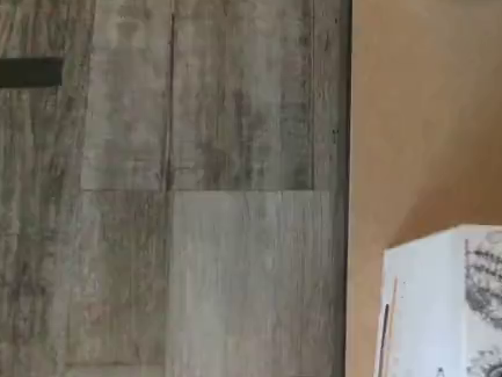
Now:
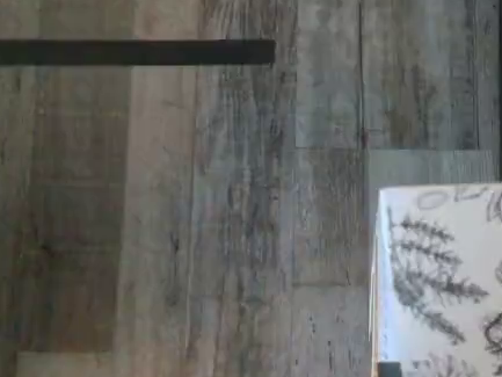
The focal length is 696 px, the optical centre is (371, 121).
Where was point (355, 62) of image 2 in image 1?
[163, 84]
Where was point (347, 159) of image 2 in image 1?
[146, 203]
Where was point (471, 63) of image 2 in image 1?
[307, 86]
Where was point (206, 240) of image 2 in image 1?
out of view
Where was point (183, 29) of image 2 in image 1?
out of view
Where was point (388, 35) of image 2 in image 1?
[207, 53]
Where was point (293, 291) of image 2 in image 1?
[66, 373]
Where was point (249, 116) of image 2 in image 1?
[24, 151]
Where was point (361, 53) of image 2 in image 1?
[171, 75]
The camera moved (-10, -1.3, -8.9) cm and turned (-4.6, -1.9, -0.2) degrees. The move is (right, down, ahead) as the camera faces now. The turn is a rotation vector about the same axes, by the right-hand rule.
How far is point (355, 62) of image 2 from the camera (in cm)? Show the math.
Match in image 1: (163, 84)
Lens distortion: small
With the camera's turn undone = (163, 84) rotated by (4.6, 1.9, 0.2) degrees = (187, 28)
Shift in x = 187 - 355 = -168 px
Pixels from centre = 187 - 371 = -184 px
Depth = (focal length * move right - pixels from centre * move ahead) / shift = (696 * (-10) - (-184) * (-8.9)) / (-168) = (-6960 - 1637.6) / (-168) = -8597.6 / (-168) = 51.2 cm
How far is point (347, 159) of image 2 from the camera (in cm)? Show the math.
Match in image 1: (146, 203)
Lens distortion: small
With the camera's turn undone = (146, 203) rotated by (4.6, 1.9, 0.2) degrees = (172, 145)
Shift in x = 172 - 347 = -175 px
Pixels from centre = 172 - 371 = -199 px
Depth = (focal length * move right - pixels from centre * move ahead) / shift = (696 * (-10) - (-199) * (-8.9)) / (-175) = (-6960 - 1771.1) / (-175) = -8731.1 / (-175) = 49.9 cm
